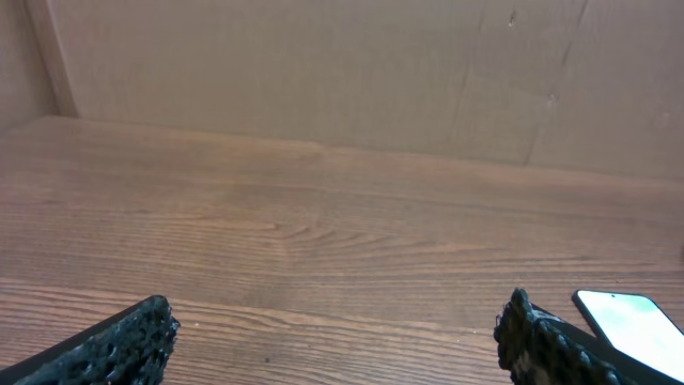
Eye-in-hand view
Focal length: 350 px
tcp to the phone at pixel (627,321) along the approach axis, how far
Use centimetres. 15.9
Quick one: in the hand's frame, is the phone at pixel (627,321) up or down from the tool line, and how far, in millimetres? 170 down
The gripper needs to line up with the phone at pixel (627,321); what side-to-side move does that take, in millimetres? 259 to the right
